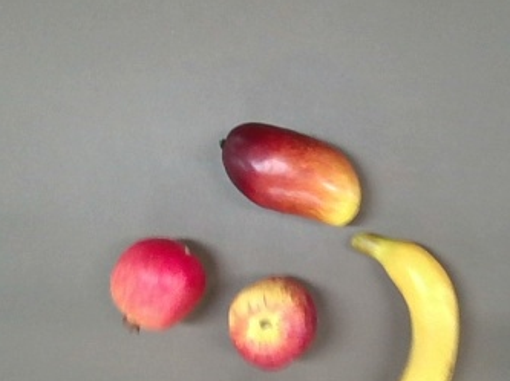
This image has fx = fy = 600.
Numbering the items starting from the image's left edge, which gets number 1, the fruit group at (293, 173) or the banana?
the fruit group

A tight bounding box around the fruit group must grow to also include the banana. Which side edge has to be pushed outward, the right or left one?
right

